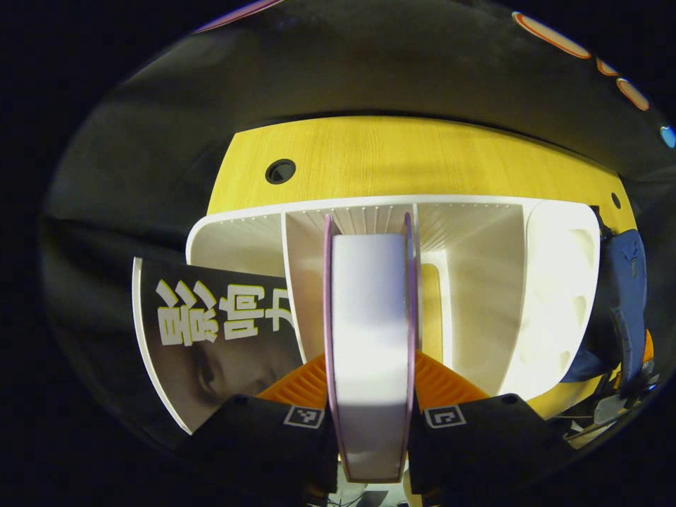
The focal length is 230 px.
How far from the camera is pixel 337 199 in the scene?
12.6 cm

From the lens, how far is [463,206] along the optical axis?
0.423 ft

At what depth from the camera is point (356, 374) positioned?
0.264 feet

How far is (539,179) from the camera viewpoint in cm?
25.9

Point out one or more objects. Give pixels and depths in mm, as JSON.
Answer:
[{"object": "bookshelf", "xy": [556, 282], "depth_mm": 116}, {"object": "book", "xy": [218, 331], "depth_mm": 129}]

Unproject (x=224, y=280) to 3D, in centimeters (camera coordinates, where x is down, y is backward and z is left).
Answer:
(2.0, -14.2, 8.0)

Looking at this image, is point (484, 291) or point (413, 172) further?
point (413, 172)

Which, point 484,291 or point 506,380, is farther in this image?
point 484,291

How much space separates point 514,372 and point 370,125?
0.406 meters

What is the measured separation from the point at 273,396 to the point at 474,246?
23.3 cm

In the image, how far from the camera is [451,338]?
10.88 inches

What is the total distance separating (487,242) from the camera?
181mm

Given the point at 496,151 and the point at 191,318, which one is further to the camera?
the point at 496,151

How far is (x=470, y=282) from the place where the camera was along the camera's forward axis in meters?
0.226

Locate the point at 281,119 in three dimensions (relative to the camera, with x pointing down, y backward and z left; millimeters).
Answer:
(-251, -308, 105)

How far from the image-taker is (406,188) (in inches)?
11.21

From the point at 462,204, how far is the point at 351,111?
0.284 m

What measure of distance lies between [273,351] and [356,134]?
33.7cm
